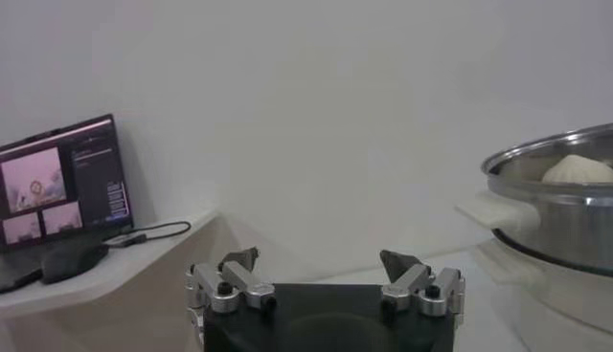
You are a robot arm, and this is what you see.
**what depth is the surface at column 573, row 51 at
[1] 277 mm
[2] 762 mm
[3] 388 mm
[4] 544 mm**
4

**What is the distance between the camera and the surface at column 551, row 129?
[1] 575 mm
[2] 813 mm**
1

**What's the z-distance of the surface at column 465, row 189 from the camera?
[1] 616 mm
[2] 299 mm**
1

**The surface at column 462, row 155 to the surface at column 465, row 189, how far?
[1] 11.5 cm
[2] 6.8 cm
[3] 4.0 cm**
2

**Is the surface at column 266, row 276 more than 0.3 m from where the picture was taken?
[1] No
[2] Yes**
2

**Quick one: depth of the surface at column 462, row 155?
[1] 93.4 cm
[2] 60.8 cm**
2

